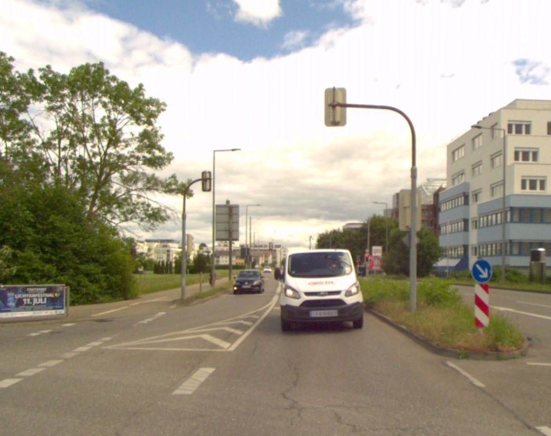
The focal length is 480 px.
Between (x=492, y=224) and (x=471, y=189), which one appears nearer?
(x=492, y=224)

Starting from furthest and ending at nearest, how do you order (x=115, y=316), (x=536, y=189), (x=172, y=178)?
1. (x=536, y=189)
2. (x=172, y=178)
3. (x=115, y=316)

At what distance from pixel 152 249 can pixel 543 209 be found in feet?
143

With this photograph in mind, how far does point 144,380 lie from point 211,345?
308cm

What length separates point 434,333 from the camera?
28.2 ft

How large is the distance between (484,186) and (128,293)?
49.5 meters

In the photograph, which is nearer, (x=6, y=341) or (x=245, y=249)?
(x=6, y=341)

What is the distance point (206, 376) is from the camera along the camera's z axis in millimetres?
7342

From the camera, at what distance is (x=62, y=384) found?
7.20 metres

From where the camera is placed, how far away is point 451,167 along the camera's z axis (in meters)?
74.0

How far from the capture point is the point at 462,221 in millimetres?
66301

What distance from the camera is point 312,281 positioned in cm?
1176

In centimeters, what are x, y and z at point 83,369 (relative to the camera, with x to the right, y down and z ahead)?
(-321, 260, 820)

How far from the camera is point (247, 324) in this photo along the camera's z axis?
13.9 metres

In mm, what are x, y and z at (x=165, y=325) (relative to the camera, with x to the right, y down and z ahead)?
(-3272, 3289, 14579)

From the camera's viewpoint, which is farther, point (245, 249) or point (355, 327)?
point (245, 249)

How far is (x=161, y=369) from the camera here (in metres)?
8.04

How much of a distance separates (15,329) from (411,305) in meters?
10.8

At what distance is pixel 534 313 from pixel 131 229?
26339mm

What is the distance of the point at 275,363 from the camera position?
8.18 metres

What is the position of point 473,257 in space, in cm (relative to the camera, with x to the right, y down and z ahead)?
(2746, 548, 6342)

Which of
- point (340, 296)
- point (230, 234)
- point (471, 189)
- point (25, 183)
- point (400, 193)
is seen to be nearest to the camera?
point (340, 296)

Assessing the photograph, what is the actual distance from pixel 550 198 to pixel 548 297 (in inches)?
1462
